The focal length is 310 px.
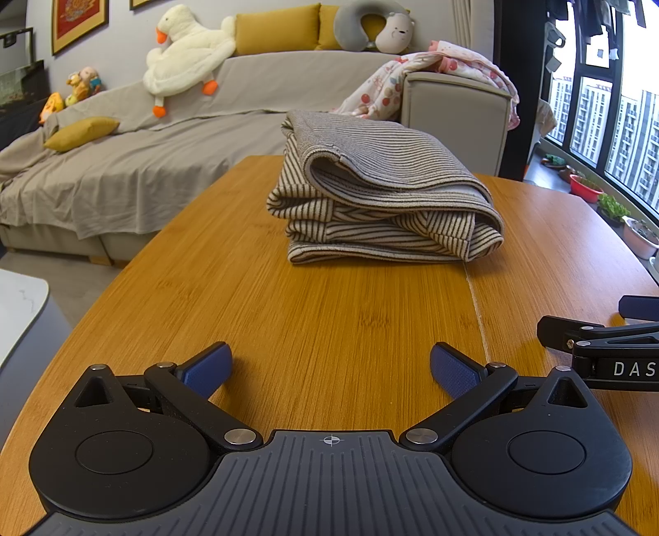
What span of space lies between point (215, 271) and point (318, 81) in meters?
1.15

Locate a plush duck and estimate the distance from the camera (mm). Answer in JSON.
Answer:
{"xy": [185, 54], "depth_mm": 1051}

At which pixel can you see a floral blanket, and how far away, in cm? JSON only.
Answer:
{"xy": [465, 65], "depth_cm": 58.9}

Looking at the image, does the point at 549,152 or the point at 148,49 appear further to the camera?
the point at 549,152

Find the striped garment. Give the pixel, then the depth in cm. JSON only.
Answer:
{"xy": [383, 194], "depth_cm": 18.9}

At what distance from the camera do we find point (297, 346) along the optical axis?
161mm

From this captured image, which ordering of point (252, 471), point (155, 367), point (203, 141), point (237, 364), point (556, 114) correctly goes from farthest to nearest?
point (556, 114) > point (203, 141) > point (237, 364) > point (155, 367) > point (252, 471)

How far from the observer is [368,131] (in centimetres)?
24.2

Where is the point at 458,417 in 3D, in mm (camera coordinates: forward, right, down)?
(67, 32, 36)

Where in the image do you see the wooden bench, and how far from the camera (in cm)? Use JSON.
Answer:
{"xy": [330, 313], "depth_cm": 18.0}

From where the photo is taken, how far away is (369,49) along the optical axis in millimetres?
1003

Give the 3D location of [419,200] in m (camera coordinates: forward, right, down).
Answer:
(0.188, 0.057, -0.046)

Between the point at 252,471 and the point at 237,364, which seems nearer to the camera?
the point at 252,471

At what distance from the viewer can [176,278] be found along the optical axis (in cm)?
20.5

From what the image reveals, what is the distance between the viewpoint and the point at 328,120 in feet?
0.81

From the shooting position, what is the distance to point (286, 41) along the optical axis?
1.07 m

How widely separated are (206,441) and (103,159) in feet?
3.93

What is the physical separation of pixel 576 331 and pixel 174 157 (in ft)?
2.98

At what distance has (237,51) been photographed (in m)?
1.11

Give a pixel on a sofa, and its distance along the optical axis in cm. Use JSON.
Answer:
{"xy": [136, 165], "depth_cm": 74.6}

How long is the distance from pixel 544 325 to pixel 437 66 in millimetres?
737

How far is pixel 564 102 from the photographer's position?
7.350 feet
